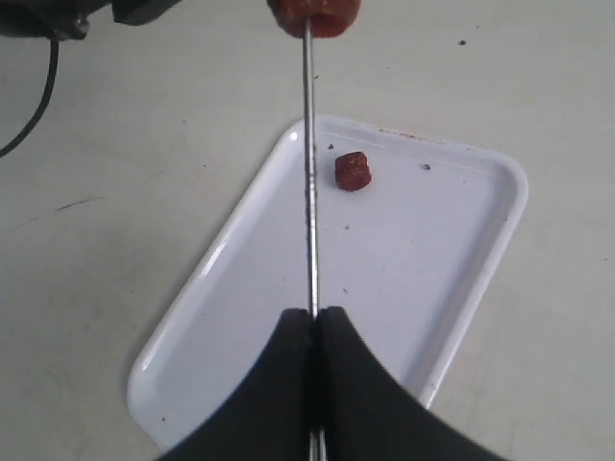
Comparing the point at (145,306) with the point at (583,193), the object at greater depth is the point at (145,306).
Comparing the point at (562,409) with the point at (293,54), the object at greater depth is the point at (293,54).
Comparing the point at (38,376) with the point at (184,45), the object at greater depth is the point at (184,45).
From where the picture was taken, the point at (265,334) is about 12 in away.
distance from the point at (38,376) to the point at (562,409) is roughly 15 in
